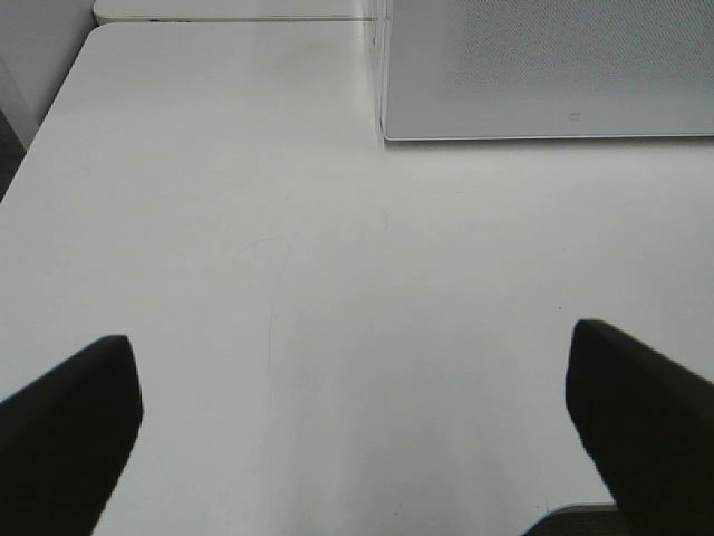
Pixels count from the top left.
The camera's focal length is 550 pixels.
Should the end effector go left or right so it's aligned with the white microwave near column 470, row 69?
Right.
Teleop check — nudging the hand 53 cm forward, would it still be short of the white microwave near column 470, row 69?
No.
